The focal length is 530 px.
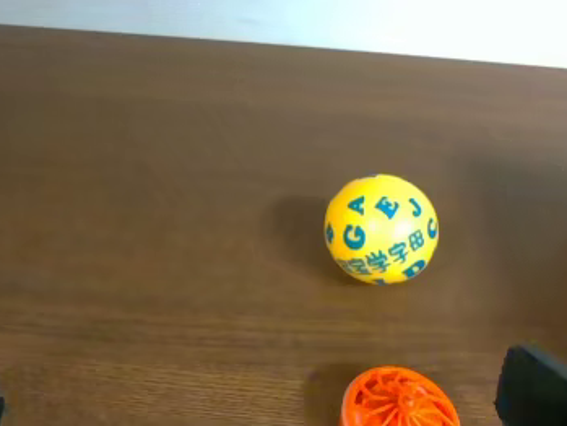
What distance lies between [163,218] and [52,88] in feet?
0.732

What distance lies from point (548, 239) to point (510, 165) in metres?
0.091

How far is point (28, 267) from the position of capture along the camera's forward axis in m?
0.315

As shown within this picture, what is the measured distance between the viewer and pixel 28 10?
58.5 cm

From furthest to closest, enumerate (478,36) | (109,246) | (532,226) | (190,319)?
(478,36), (532,226), (109,246), (190,319)

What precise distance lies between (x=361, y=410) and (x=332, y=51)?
1.471 ft

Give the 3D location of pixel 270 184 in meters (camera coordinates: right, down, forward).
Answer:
(-0.011, -0.022, 0.400)

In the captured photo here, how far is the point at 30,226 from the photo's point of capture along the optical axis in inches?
13.45

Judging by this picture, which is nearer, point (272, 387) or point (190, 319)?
point (272, 387)

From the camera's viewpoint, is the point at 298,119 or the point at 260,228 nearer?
the point at 260,228

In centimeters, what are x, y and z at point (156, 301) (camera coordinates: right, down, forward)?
(-7.4, 5.1, 30.5)

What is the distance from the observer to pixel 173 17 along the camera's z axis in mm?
586

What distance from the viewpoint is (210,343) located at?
0.287 metres

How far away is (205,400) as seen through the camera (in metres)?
0.262

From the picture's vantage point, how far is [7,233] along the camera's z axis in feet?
1.101

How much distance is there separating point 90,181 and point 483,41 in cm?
45.7

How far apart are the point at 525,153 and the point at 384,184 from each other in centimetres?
22.4

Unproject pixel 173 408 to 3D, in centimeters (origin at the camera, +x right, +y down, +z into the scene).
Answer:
(-5.4, 9.5, 25.7)

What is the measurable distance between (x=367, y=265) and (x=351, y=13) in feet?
1.240

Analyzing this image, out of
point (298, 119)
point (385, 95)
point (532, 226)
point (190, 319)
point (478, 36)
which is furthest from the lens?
point (478, 36)

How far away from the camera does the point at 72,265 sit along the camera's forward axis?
1.047ft

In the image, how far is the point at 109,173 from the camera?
0.394 m

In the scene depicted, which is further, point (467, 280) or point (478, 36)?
point (478, 36)
